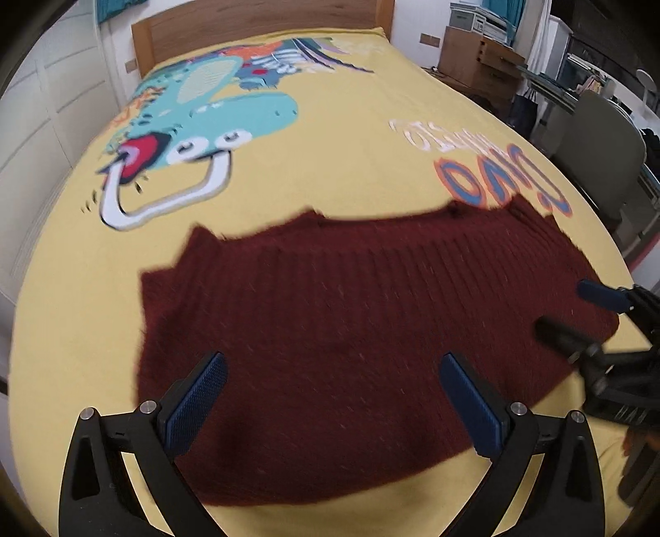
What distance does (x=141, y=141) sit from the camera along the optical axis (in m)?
0.38

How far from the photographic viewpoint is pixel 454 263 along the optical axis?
0.690 feet

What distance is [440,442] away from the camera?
0.14 m

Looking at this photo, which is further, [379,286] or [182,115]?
[182,115]

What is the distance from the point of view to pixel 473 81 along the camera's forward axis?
1.06m

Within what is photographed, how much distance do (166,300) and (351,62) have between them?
3.428ft

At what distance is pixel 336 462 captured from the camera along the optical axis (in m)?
0.13

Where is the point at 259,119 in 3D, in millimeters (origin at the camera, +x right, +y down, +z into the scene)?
(-140, -306, 406)

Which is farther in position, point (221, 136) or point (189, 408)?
point (221, 136)

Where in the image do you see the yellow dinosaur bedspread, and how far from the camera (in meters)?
(330, 165), 0.317 meters

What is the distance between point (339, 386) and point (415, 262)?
0.12 meters

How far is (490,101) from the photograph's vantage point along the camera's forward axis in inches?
45.96

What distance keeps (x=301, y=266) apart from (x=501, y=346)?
0.18m

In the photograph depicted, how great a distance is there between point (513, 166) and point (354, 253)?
1.428 ft

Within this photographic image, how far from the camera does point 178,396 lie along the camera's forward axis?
6.9cm

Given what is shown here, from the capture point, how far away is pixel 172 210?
27.2 cm

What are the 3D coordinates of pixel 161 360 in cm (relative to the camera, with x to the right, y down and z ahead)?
(-12.2, 5.8, 14.6)

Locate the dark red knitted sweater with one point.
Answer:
(351,322)

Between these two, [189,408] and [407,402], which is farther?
[407,402]
